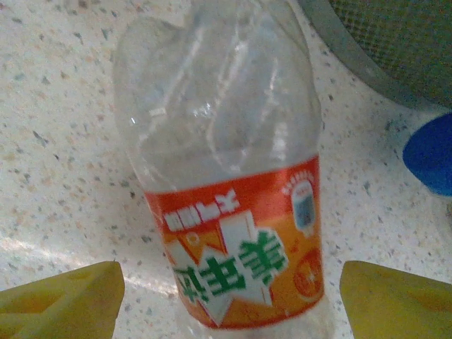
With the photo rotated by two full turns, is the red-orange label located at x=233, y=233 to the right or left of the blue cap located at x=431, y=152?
left

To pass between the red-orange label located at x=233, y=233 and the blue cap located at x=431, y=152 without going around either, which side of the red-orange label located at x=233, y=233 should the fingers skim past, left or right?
right

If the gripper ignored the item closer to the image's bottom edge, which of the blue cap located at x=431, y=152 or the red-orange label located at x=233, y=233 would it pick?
the blue cap

